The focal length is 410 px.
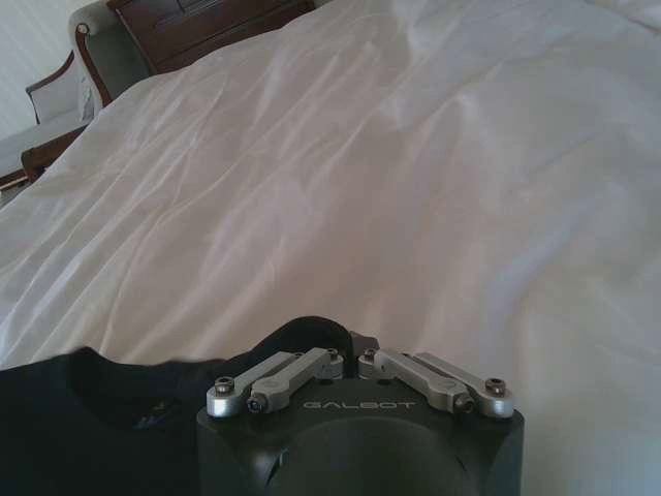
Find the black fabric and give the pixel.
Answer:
(94, 414)

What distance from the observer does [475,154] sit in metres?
0.373

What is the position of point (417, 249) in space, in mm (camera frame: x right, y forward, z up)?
(73, 321, 1)

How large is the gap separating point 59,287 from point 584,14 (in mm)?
716

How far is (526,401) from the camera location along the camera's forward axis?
0.216 m

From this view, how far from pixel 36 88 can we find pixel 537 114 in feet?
12.276

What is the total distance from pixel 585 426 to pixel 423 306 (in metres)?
0.115

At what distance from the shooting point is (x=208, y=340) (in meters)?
0.327

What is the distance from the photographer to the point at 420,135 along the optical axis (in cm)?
42.6

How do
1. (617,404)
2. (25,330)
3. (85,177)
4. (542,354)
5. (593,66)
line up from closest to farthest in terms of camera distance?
(617,404), (542,354), (593,66), (25,330), (85,177)

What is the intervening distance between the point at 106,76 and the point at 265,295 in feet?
8.927

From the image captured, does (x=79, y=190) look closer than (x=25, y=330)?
No

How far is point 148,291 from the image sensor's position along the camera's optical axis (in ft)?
1.315

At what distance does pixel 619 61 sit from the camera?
1.289 feet

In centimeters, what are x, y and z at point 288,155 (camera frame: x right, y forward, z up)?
(-4.7, 50.8, 12.0)

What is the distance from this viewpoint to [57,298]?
1.520 feet

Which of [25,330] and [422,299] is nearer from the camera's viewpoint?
[422,299]

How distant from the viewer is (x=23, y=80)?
307.0 cm
